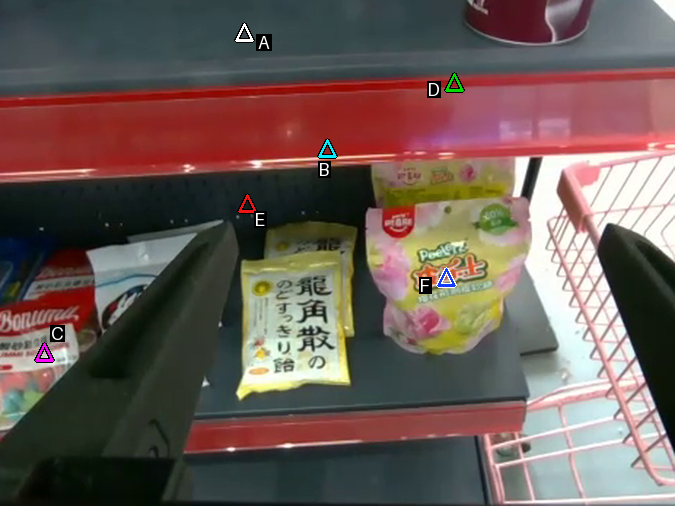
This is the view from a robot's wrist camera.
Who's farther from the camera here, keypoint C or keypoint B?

keypoint C

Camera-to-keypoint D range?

approximately 22.0 cm

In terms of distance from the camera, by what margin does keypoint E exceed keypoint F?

approximately 19.6 cm

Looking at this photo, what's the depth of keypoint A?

approximately 25.1 cm

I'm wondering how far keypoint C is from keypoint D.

approximately 58.3 cm

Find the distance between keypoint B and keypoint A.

approximately 7.8 cm

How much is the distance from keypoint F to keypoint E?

approximately 32.7 cm

